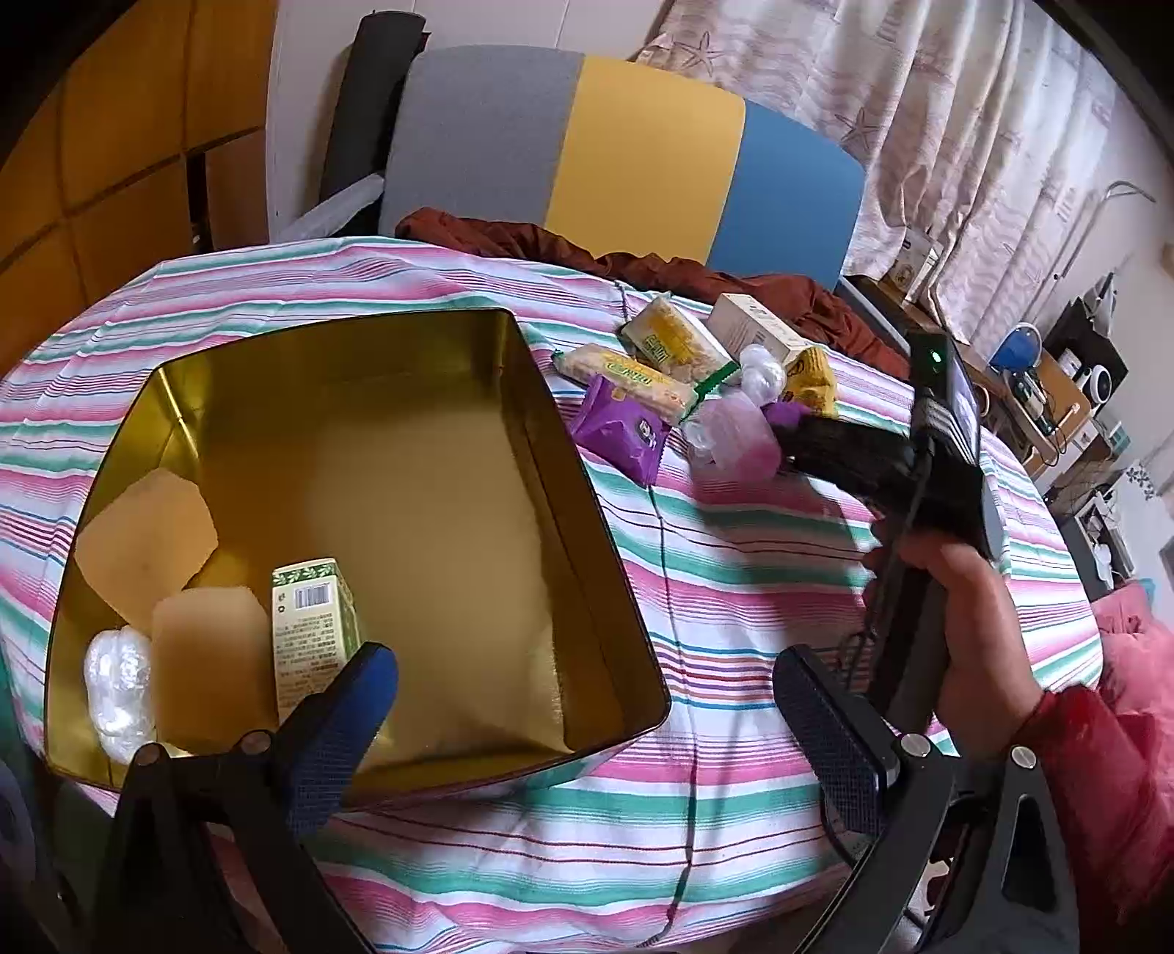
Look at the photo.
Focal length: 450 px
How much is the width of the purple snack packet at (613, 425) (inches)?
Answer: 1.6
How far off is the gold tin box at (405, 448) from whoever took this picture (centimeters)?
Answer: 25.9
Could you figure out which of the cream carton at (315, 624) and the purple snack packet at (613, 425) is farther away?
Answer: purple snack packet
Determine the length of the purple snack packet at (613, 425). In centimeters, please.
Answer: 5.9
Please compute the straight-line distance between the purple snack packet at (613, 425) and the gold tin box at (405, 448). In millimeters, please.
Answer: 127
